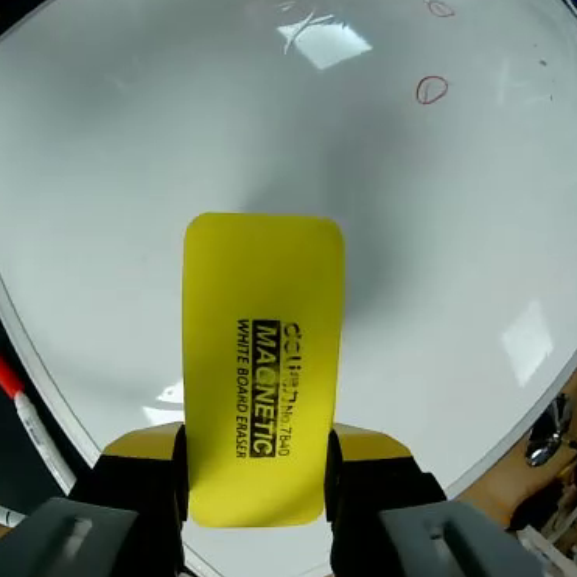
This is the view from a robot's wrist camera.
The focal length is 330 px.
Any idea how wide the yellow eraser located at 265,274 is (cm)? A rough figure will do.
4cm
